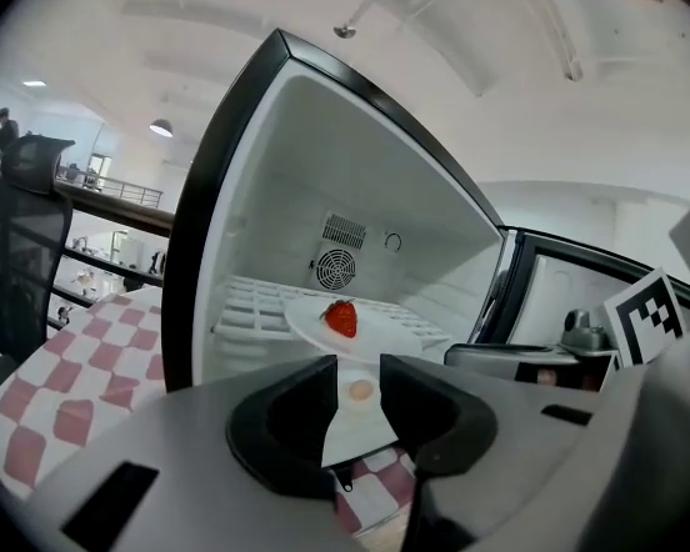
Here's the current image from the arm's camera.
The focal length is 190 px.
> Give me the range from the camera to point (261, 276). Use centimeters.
31.0 cm
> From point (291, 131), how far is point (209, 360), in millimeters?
213 mm
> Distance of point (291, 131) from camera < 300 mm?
Yes
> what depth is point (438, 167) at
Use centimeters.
15.1 cm
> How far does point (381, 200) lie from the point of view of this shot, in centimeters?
27.9 cm
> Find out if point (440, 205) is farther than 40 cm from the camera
No
